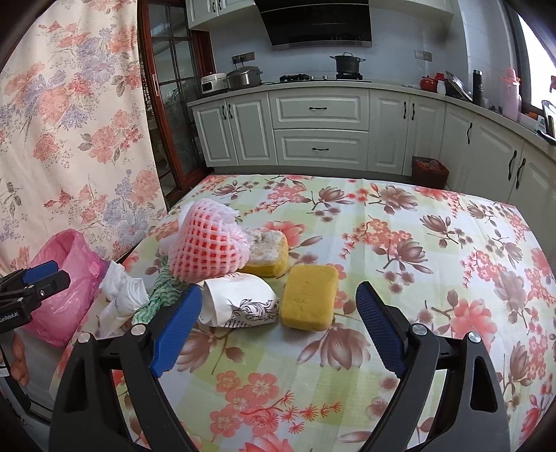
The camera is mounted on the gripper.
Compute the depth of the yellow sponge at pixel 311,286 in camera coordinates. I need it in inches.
7.7 inches

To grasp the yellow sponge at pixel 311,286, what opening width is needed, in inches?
1.9 inches

